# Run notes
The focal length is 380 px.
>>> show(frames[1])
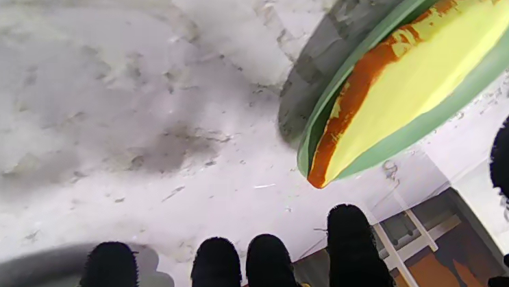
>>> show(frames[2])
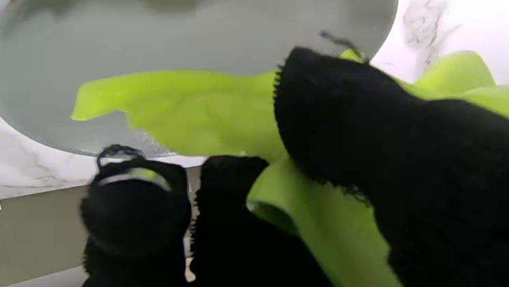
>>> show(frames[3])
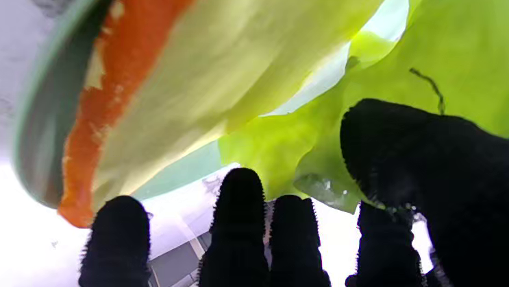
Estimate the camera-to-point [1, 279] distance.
21.5 cm
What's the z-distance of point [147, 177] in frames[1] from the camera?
18.2 cm
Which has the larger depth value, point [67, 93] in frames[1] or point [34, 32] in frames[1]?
point [67, 93] in frames[1]
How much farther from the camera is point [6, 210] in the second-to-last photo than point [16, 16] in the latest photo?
21.8 cm
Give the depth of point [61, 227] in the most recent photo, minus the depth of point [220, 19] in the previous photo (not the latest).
4.5 cm
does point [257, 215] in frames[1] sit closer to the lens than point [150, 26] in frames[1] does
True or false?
false
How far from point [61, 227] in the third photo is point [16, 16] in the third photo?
15.0 cm
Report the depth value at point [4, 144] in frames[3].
12.0 cm
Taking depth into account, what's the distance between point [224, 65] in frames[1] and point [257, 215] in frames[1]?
17.6 cm
